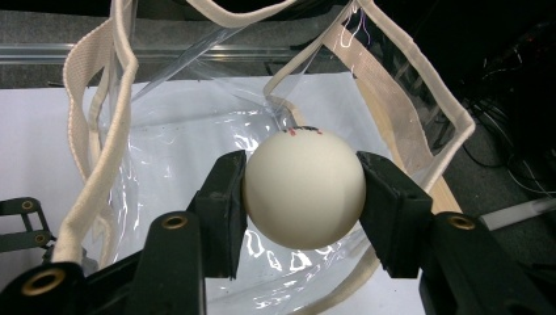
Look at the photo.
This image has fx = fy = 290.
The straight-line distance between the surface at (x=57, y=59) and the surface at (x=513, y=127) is 80.1 inches.
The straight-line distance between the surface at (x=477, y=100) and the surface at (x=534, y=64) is 10.7 inches.
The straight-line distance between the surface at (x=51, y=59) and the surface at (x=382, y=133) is 46.0 inches.
